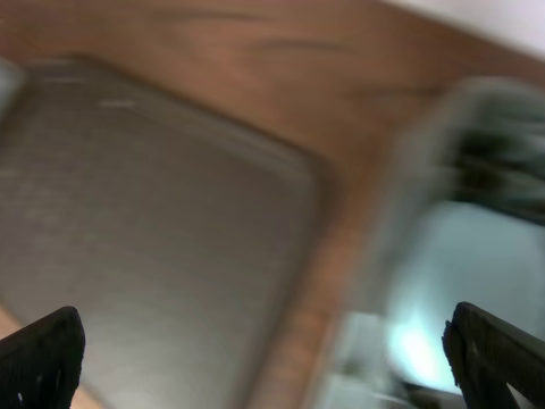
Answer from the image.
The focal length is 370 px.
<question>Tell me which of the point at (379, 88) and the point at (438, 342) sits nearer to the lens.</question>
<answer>the point at (438, 342)</answer>
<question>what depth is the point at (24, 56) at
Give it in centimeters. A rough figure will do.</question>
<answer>around 34 centimeters</answer>
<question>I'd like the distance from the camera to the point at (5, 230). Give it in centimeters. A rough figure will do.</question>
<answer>around 31 centimeters</answer>
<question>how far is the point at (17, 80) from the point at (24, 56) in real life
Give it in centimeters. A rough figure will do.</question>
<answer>around 3 centimeters</answer>
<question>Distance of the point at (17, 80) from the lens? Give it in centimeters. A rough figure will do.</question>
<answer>around 34 centimeters</answer>
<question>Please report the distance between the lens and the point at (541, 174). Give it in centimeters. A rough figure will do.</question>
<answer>around 30 centimeters</answer>
